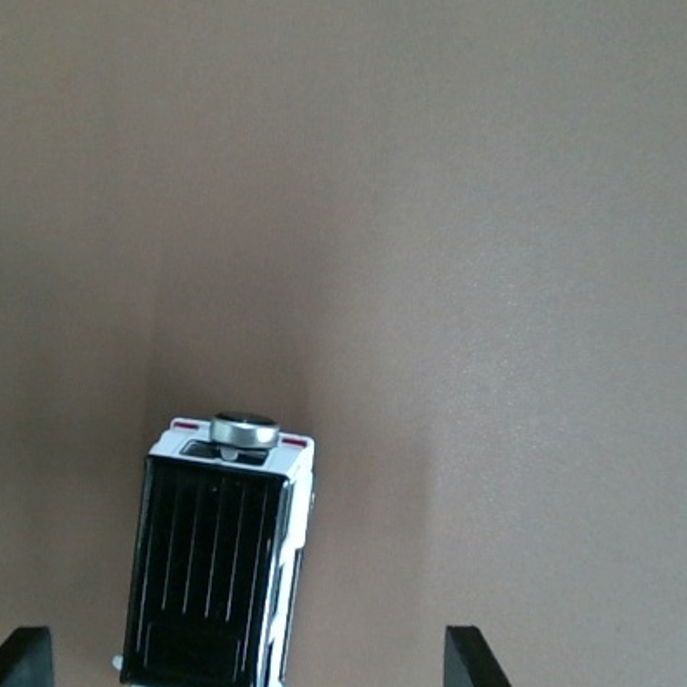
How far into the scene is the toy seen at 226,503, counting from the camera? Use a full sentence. The camera depth at the toy seen at 226,503 is 0.195 m.
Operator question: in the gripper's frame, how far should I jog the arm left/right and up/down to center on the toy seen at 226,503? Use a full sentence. The in-plane displacement from the gripper axis to the toy seen at 226,503 amounts to 0.009 m left and 0.025 m up.
